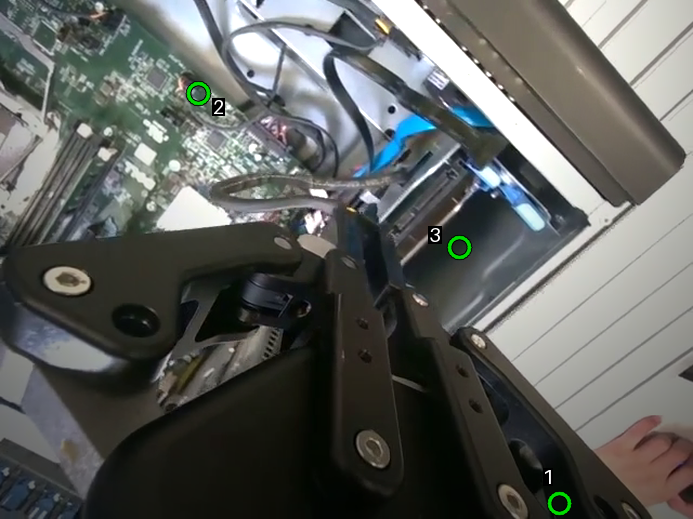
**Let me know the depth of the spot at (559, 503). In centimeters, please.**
Approximately 8.5 cm.

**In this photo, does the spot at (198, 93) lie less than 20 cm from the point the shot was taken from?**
Nope.

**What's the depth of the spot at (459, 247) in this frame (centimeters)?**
Approximately 28.7 cm.

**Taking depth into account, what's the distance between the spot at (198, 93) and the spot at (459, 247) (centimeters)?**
Approximately 22.1 cm.

